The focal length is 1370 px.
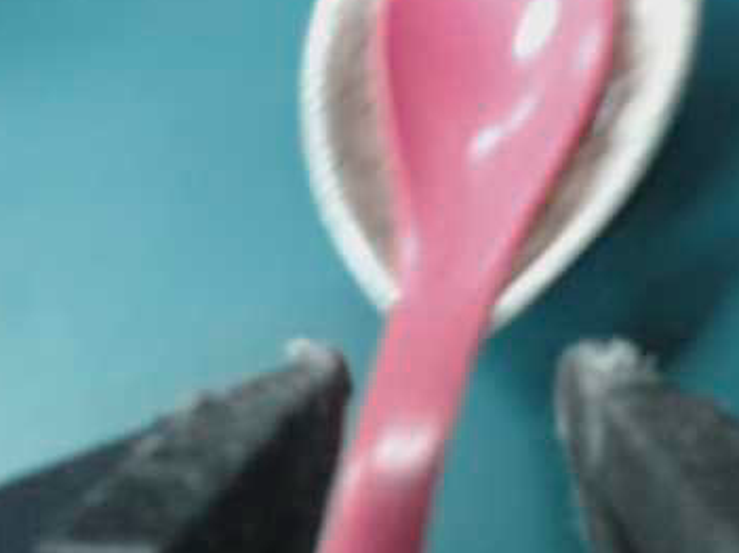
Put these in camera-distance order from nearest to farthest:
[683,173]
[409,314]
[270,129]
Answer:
[409,314] → [683,173] → [270,129]

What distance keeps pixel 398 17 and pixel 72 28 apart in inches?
3.54

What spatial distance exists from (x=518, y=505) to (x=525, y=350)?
2.6 cm

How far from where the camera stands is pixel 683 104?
0.230m

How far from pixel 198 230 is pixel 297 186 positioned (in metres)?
0.020

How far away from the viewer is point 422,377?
0.186m

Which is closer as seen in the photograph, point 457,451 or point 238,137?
point 457,451

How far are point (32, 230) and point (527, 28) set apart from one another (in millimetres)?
104

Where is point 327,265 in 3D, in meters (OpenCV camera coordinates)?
(-0.007, -0.002, 0.240)

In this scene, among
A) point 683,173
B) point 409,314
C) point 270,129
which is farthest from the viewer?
point 270,129

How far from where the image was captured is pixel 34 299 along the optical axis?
0.255 metres

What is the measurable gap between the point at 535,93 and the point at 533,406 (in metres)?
0.049

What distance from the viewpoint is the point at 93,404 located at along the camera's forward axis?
0.791 ft

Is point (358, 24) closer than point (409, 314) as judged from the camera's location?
No

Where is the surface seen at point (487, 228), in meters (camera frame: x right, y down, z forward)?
(0.017, -0.007, 0.200)

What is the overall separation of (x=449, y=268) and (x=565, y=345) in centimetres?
3.1

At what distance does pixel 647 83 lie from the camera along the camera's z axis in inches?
8.01

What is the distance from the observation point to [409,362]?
18.8 centimetres

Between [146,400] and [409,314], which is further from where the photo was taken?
[146,400]

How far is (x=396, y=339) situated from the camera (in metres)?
0.191

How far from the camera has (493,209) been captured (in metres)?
0.201

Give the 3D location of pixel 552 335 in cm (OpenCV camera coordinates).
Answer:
(2.9, 0.9, 21.9)

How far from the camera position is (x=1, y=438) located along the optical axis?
243 millimetres
